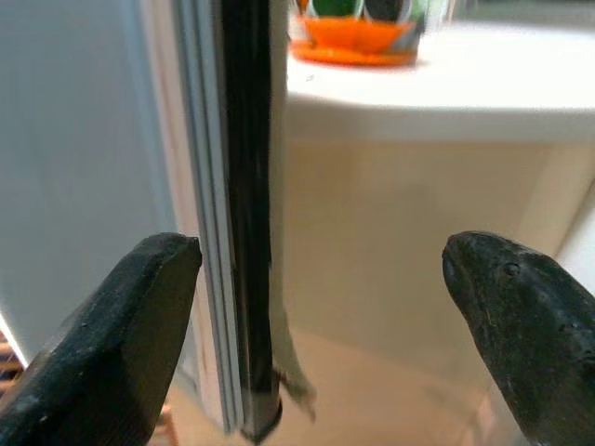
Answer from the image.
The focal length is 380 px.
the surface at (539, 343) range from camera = 2.6 inches
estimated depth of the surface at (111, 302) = 2.5 inches
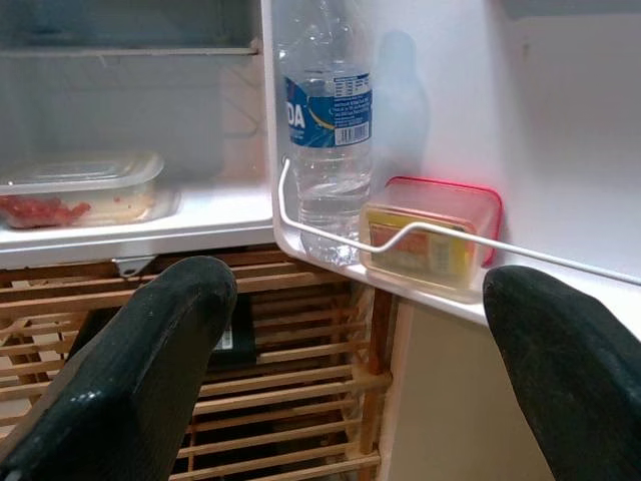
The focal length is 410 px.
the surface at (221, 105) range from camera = 21.8 inches
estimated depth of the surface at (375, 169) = 12.9 inches
